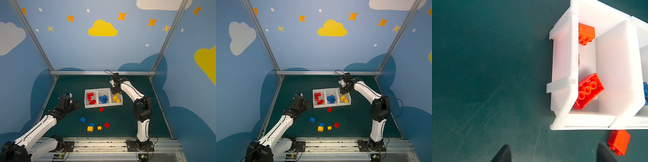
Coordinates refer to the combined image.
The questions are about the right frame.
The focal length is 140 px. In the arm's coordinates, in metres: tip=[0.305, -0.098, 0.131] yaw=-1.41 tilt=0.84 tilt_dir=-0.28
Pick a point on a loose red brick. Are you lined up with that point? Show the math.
Loose red brick: at (619, 141)
Where the gripper would land if it went straight down: (514, 126)
Offset right in the picture ≈ 0.184 m
Offset up in the picture ≈ -0.032 m
Picture right, in the arm's axes = (cos(yaw), sin(yaw)) = (cos(-1.41), sin(-1.41)) = (0.160, -0.987)
Picture up, in the arm's axes = (-sin(yaw), cos(yaw)) = (0.987, 0.160)
Move = offset right × picture right + offset up × picture up = 0.184 × (0.160, -0.987) + (-0.032) × (0.987, 0.160) = (-0.002, -0.187) m
Target = tip + move = (0.305, -0.098) + (-0.002, -0.187) = (0.303, -0.285) m
Distance to move = √((-0.002)² + (-0.187)²) = 0.187 m
Lined up (within 0.02 m)? 0.187 ≥ 0.02, so no
